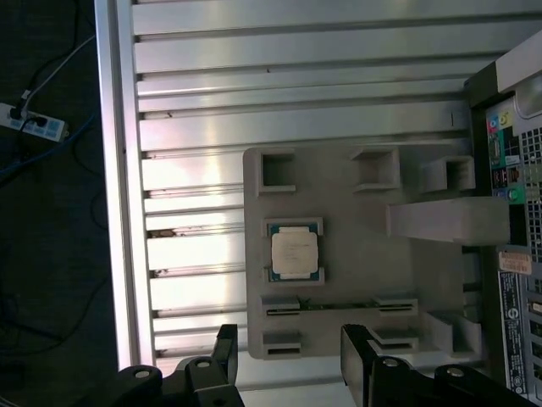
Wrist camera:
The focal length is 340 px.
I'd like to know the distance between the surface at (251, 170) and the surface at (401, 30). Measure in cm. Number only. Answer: 21.6
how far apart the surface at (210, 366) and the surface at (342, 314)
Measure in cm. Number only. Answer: 24.9
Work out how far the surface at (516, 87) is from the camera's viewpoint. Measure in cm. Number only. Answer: 27.8
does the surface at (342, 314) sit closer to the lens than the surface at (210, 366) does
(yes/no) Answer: No
